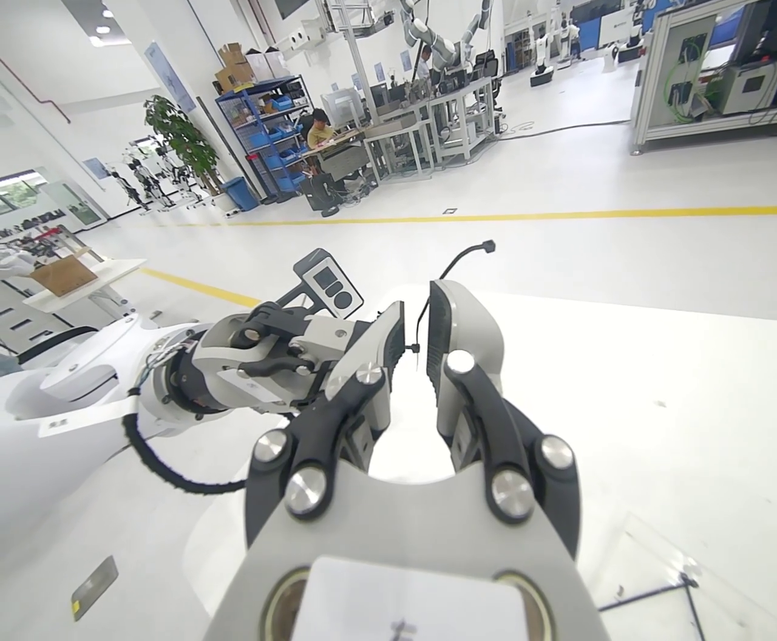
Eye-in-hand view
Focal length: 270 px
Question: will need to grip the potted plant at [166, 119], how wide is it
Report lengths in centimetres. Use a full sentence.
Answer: The real-world width of the potted plant at [166, 119] is close to 53.0 centimetres.

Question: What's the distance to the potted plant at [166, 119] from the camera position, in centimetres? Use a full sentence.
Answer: The distance from the camera to the potted plant at [166, 119] is 414.9 centimetres.

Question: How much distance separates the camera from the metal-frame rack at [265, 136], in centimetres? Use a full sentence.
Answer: The distance from the camera to the metal-frame rack at [265, 136] is 437.7 centimetres.

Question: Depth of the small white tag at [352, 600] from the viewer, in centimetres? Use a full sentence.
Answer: The range from the camera to the small white tag at [352, 600] is 4.4 centimetres.

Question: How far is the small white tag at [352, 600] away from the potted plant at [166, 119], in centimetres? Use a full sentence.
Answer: The estimated distance from the potted plant at [166, 119] to the small white tag at [352, 600] is 623.3 centimetres.

